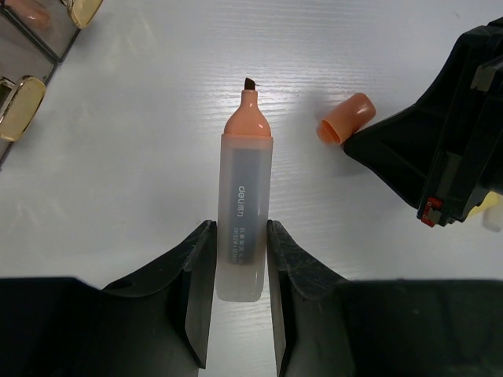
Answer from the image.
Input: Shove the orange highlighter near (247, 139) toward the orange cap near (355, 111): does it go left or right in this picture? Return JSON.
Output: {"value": "right"}
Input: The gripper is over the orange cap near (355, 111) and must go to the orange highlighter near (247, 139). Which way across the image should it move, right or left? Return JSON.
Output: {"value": "left"}
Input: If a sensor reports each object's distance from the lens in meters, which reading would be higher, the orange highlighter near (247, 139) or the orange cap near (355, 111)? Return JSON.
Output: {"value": "the orange cap"}
